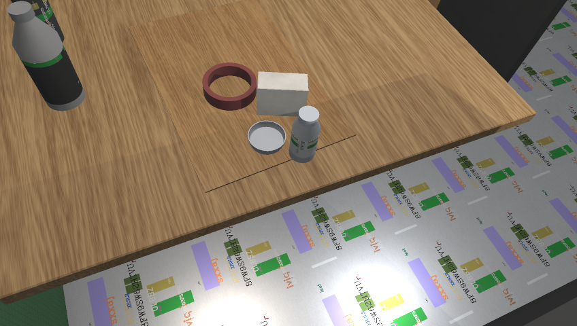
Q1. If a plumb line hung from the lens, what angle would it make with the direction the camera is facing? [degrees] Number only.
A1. 34

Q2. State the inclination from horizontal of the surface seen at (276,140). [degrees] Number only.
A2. 0

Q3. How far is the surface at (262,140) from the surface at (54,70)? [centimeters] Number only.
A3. 33

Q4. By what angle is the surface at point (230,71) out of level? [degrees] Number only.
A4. 90

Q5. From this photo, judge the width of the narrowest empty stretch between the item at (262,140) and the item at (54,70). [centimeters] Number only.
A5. 29

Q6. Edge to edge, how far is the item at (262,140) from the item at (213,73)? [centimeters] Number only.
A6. 5

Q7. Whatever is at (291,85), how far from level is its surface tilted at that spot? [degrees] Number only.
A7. 0

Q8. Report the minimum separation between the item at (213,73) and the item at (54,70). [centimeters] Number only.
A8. 20

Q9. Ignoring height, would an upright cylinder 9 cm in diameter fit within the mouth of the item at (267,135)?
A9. Nope.

